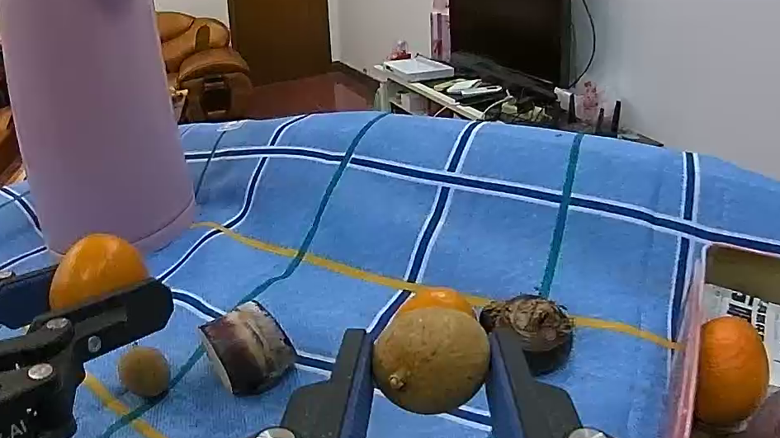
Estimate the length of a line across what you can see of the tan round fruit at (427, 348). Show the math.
Real size ≈ 2.6 cm
Opposite edges: (391, 319), (479, 390)
Size in pixels = √((479 − 391)² + (390 − 319)²) = 113 px
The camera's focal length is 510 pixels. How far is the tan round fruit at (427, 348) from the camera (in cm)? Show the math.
Distance = focal length × real size ÷ size in pixels = 510 × 2.6 ÷ 113 = 11.7 cm
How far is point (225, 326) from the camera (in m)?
0.217
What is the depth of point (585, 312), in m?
0.266
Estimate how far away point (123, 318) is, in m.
0.137
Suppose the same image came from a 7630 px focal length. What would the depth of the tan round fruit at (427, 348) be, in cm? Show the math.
Distance = focal length × real size ÷ size in pixels = 7630 × 2.6 ÷ 113 = 175.6 cm
